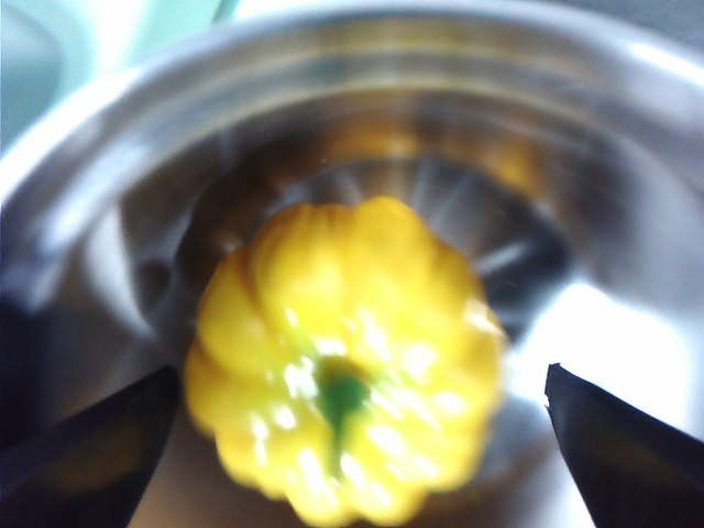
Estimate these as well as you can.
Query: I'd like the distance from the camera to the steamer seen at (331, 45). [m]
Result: Its depth is about 0.147 metres.
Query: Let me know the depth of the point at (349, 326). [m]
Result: 0.113 metres or so.
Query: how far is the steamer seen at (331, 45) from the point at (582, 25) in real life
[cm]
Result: ~8.3 centimetres
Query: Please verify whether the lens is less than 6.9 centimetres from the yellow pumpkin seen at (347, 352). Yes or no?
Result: No.
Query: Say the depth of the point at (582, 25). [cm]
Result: The camera is 16.2 centimetres from the point at (582, 25).
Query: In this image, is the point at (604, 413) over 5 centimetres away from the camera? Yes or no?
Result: Yes.
